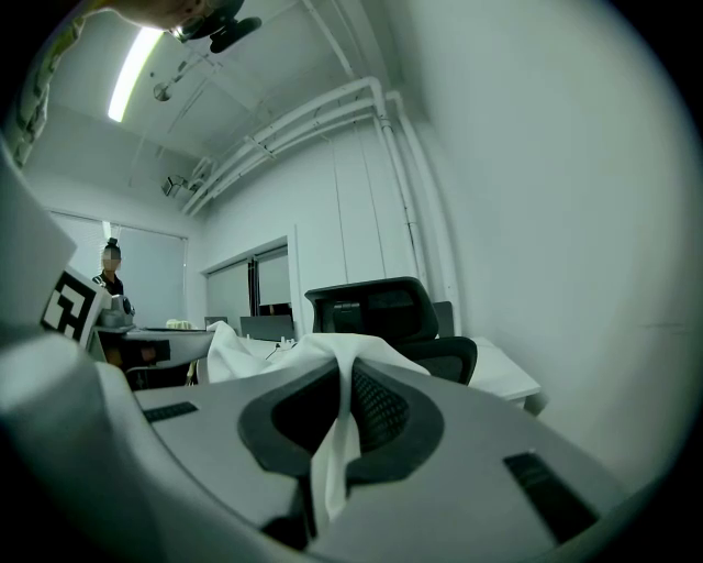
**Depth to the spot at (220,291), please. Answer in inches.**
I'd say 86.1 inches.

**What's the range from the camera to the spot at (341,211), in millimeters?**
1371 millimeters.

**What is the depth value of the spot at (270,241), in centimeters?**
Somewhere near 166.1 centimeters.

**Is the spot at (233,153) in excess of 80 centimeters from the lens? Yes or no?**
yes

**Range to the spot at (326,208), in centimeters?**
142.4 centimeters from the camera.

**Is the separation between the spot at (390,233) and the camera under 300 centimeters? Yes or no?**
yes

